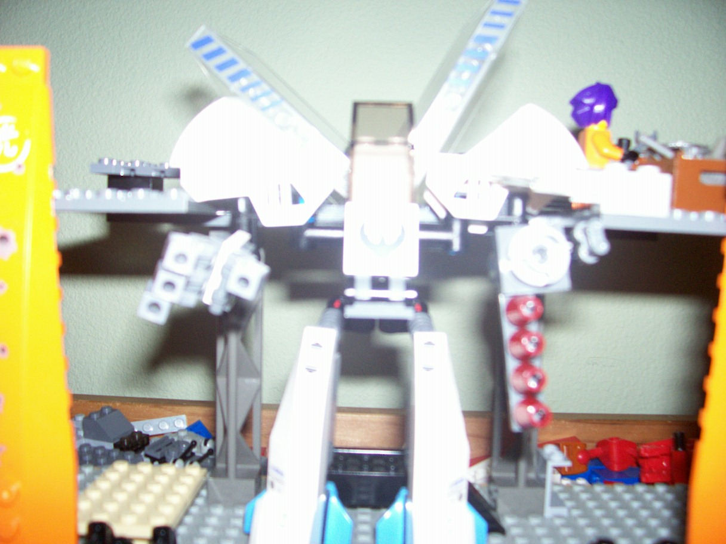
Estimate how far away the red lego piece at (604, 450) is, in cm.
28.8
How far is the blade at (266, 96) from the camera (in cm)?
19.9
